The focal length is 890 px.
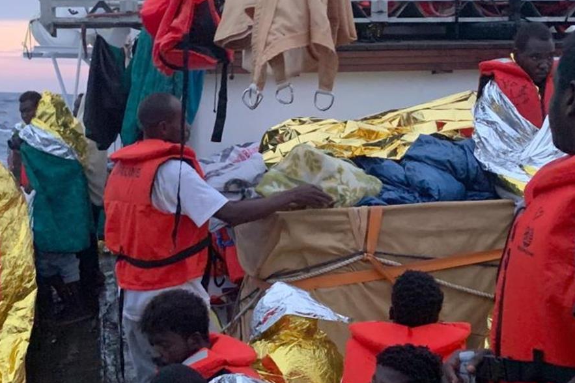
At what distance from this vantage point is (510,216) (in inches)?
191

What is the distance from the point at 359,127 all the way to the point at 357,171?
0.84 meters

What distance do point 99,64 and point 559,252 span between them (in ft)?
15.6

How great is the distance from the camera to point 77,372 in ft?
19.7

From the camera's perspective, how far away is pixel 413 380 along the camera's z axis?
2.81m

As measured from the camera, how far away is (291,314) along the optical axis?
4095mm

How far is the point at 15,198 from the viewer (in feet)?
16.6

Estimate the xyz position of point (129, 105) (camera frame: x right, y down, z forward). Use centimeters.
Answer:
(-107, -59, 603)

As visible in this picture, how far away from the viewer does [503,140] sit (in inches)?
197

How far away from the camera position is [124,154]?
434 centimetres

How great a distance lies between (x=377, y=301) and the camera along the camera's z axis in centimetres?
476

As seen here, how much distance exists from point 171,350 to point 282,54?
1.21 m

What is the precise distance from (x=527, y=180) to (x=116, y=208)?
217 cm

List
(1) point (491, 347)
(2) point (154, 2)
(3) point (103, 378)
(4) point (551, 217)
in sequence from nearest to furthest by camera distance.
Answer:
1. (4) point (551, 217)
2. (1) point (491, 347)
3. (2) point (154, 2)
4. (3) point (103, 378)

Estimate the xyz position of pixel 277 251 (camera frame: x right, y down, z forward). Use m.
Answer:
(-0.05, 0.32, 4.68)

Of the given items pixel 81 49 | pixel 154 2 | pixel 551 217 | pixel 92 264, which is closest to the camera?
pixel 551 217

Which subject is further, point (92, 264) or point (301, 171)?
point (92, 264)

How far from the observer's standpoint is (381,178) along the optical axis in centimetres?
501

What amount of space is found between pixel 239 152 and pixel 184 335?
6.98 ft

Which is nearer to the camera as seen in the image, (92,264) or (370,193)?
(370,193)

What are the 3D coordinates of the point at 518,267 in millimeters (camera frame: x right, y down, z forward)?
(526, 173, 2021)

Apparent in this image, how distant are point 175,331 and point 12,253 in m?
1.97

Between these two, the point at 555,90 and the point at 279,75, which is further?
the point at 279,75
